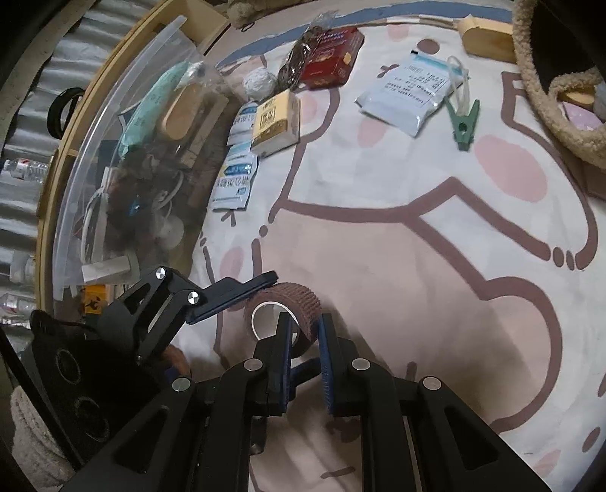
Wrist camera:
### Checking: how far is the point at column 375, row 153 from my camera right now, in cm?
17.0 cm.

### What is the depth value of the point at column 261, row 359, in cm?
8.4 cm.

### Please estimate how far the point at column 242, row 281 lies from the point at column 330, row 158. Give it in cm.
14.5 cm.

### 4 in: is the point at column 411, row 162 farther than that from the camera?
Yep.

